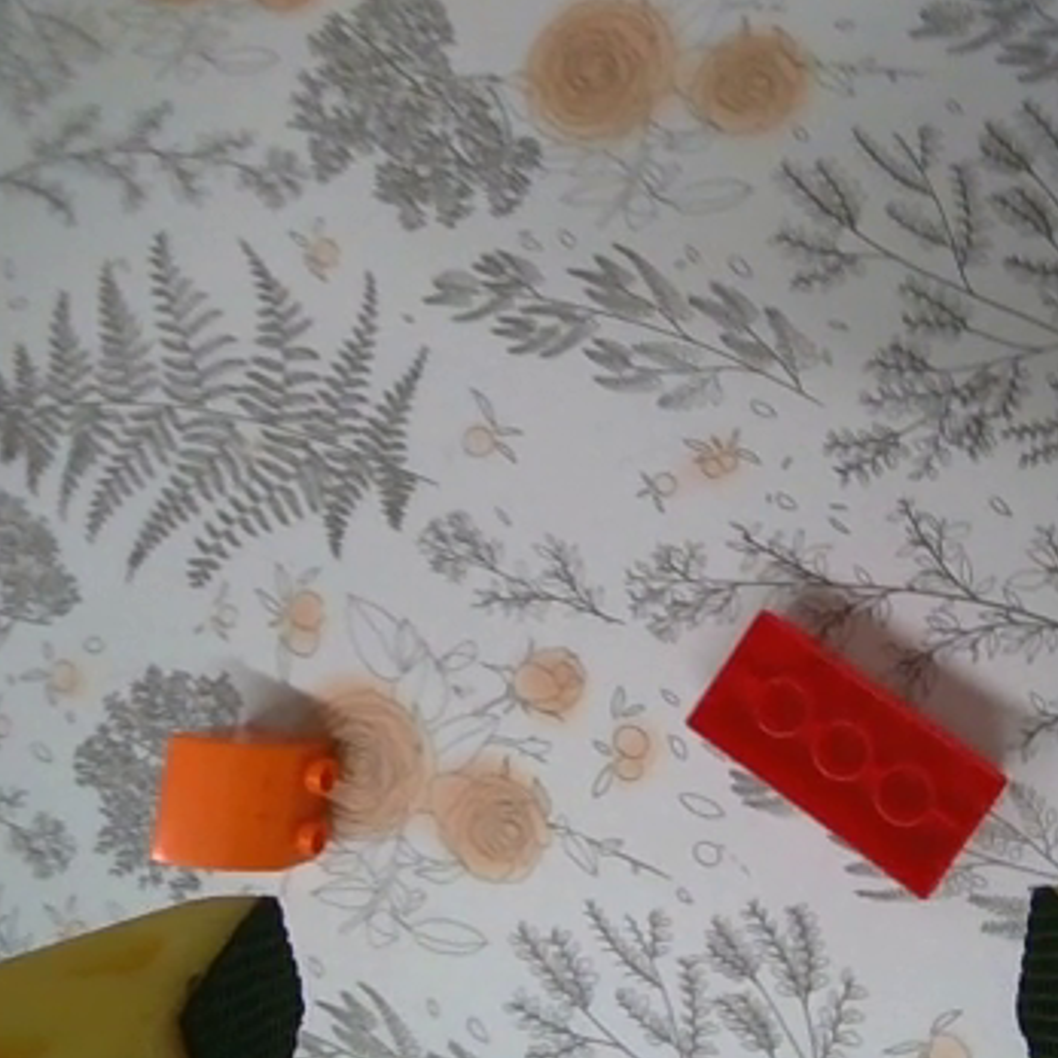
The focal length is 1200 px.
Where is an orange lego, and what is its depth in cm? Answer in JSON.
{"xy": [248, 797], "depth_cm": 29.3}
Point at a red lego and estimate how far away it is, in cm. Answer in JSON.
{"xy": [782, 708], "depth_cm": 26.2}
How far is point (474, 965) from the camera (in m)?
0.298
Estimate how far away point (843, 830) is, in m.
0.255
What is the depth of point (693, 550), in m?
0.294
